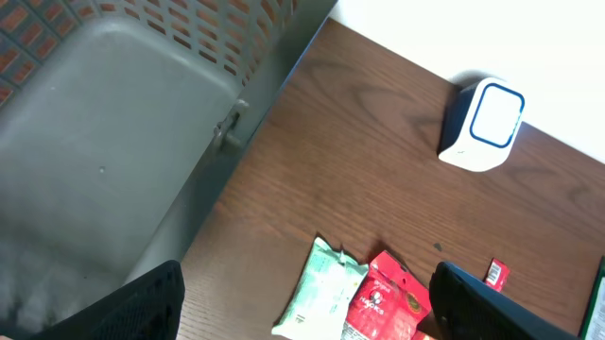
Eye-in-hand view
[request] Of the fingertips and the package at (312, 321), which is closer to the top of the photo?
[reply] The fingertips.
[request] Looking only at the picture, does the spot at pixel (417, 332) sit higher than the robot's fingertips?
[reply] No.
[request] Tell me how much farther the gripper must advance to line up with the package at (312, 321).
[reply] 18.8 centimeters.
